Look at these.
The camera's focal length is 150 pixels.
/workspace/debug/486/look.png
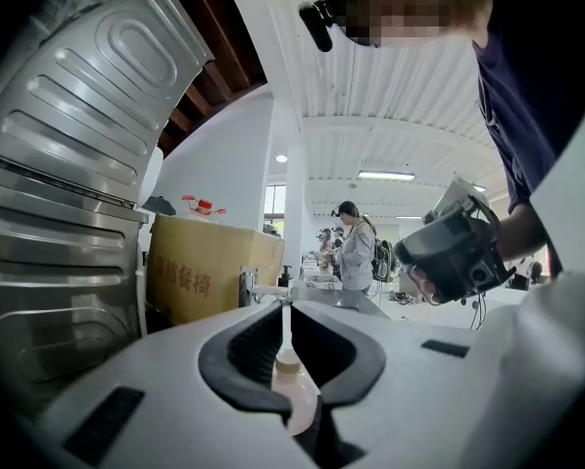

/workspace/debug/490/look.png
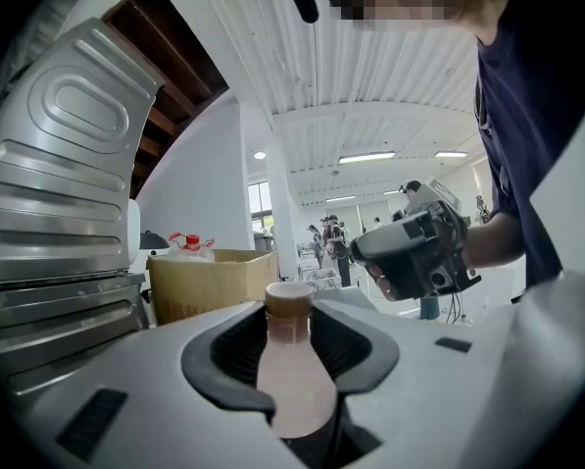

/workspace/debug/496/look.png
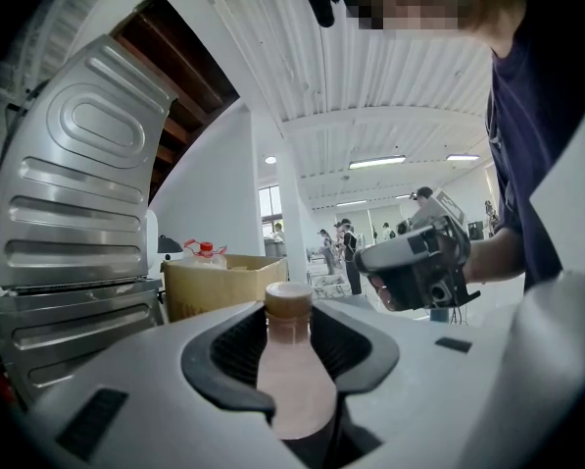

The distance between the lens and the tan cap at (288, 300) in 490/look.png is 10cm.
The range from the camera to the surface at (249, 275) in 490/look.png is 54cm.
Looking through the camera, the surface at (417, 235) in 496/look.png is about 14cm away.
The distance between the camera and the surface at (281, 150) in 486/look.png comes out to 224cm.
